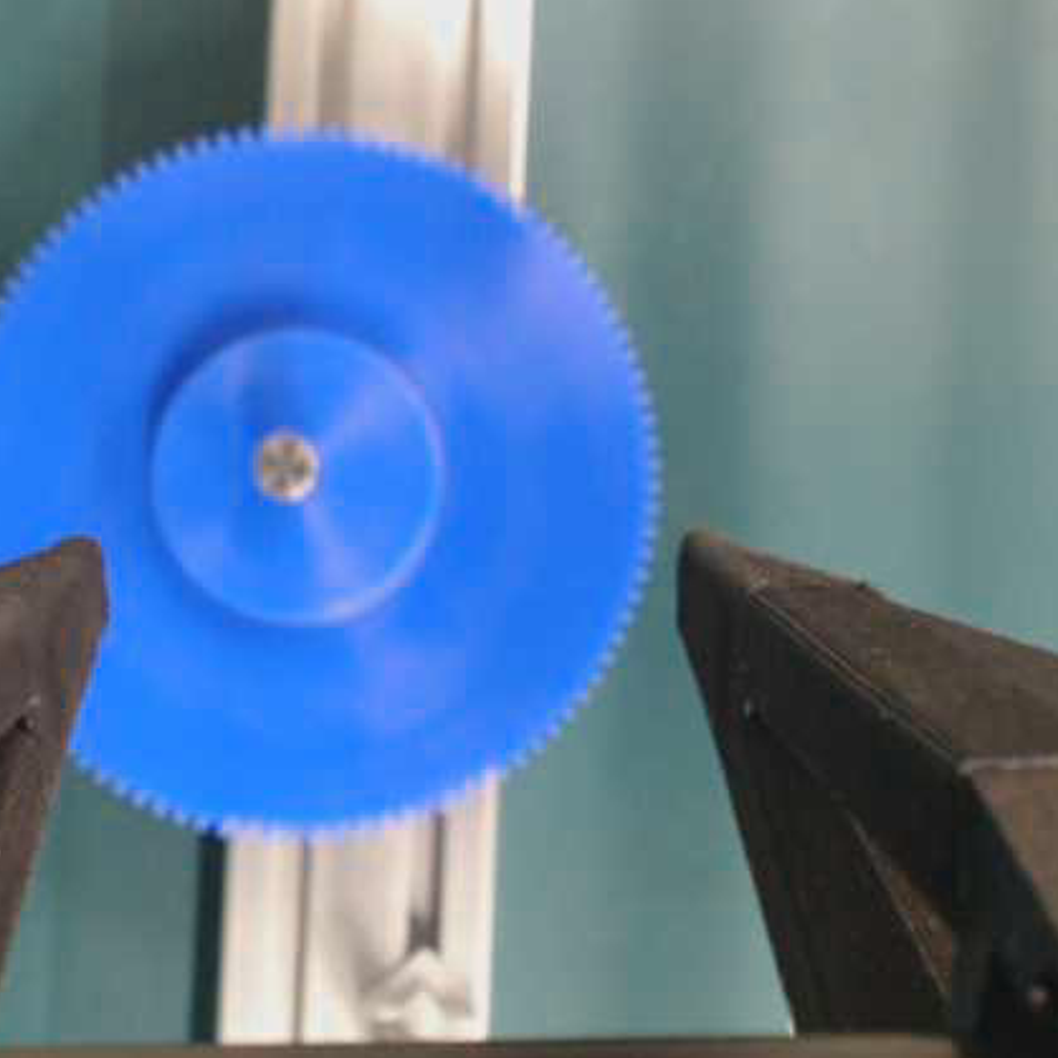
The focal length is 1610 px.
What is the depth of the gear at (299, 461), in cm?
34.7
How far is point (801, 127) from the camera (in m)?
0.403
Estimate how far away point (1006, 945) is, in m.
0.092
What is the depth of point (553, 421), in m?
0.343
